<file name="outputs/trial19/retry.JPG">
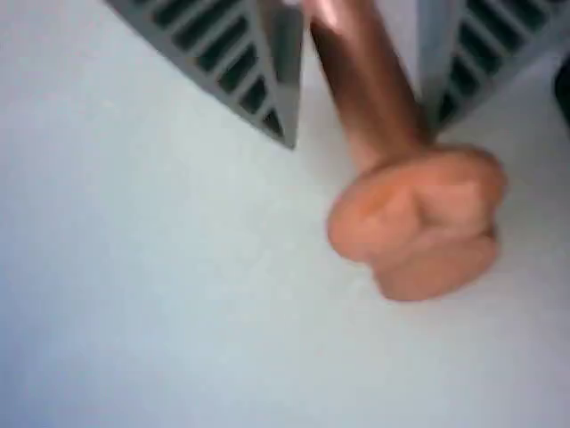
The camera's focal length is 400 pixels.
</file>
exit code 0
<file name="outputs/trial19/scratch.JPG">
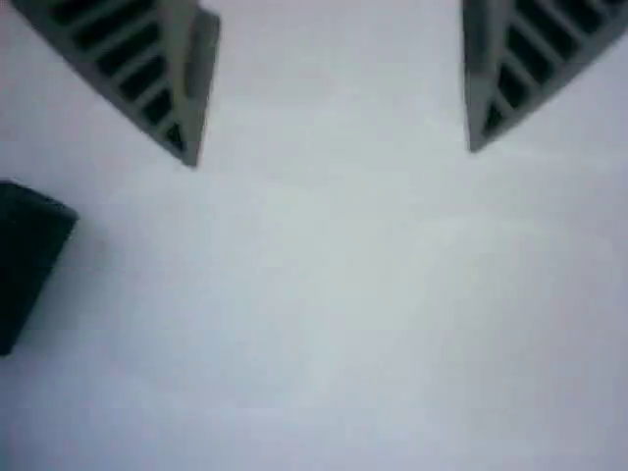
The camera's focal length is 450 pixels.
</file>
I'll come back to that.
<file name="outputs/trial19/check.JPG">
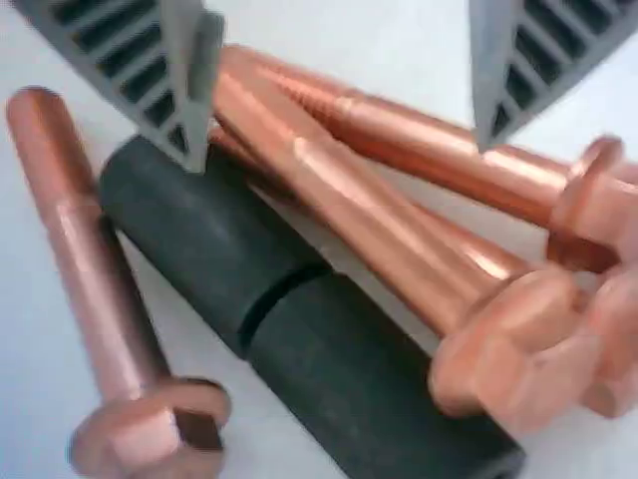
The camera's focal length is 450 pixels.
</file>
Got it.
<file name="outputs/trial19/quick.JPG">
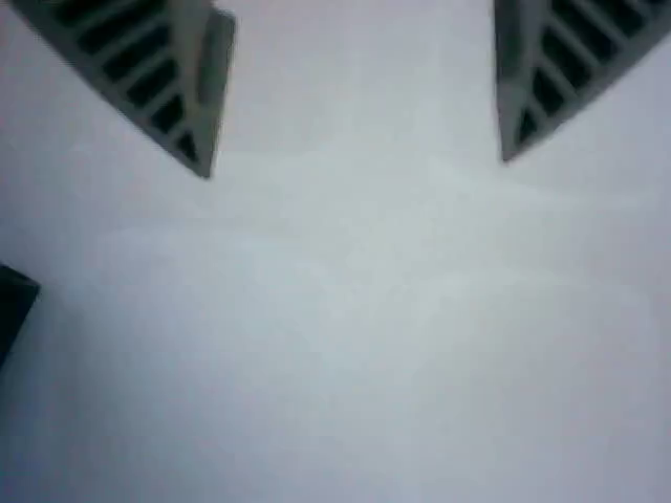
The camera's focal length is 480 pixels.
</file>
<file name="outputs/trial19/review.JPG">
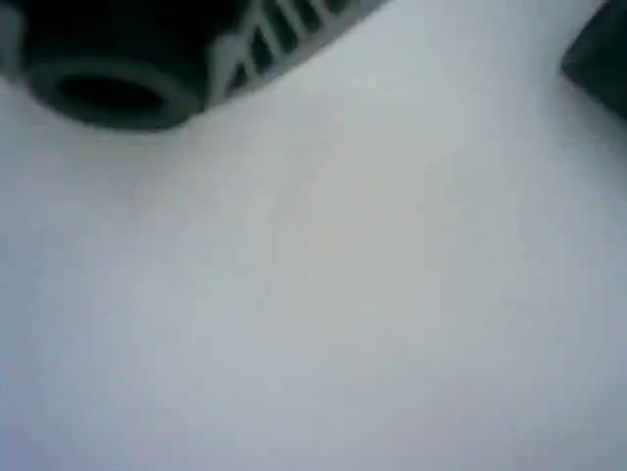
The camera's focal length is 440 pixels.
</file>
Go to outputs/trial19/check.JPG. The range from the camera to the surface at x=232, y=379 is 7.2 inches.
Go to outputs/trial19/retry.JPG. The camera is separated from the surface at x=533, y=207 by 5.1 inches.
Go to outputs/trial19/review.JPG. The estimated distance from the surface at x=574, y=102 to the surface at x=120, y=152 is 5.5 inches.
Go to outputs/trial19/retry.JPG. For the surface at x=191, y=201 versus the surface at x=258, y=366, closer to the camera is the surface at x=191, y=201.
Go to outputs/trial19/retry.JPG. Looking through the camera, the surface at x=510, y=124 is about 4.7 inches away.
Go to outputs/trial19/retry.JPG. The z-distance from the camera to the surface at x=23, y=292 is 4.9 inches.
